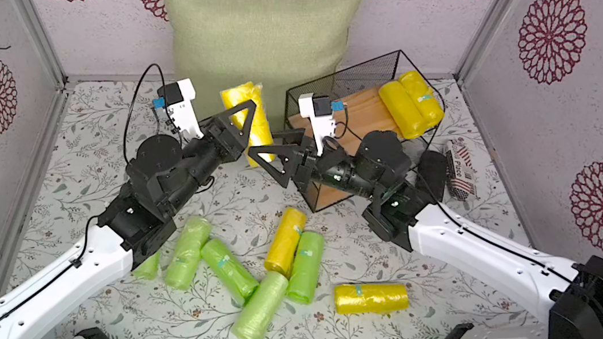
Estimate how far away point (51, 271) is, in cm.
47.9
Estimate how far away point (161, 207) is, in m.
0.55
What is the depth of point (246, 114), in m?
0.66
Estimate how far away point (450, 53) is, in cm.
122.8
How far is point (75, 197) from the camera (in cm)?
99.5
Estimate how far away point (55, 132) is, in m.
1.14
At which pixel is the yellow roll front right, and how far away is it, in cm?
(356, 298), 80.8 cm
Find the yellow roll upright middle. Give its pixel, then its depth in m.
(289, 224), 0.909 m
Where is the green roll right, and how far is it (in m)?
(307, 256), 0.864 m
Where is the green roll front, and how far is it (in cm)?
(256, 318), 79.6 cm
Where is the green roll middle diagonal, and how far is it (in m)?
(224, 264), 0.842 m
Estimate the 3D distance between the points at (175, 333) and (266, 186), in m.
0.37
